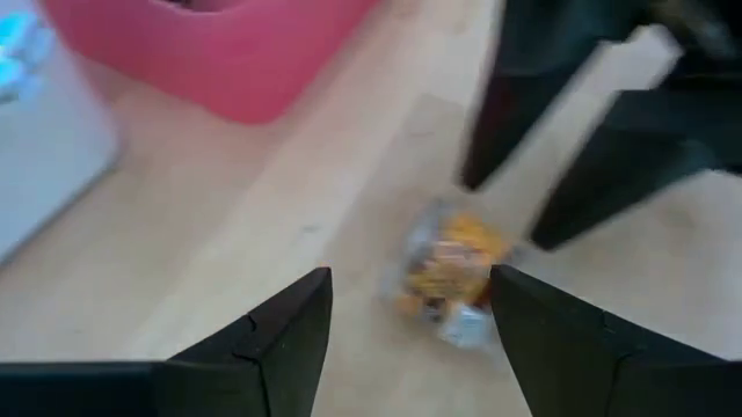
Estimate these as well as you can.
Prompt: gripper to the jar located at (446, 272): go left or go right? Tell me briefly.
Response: Pretty sure it's right.

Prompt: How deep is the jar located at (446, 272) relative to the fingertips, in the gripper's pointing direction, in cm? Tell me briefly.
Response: About 0.7 centimeters along the axis.

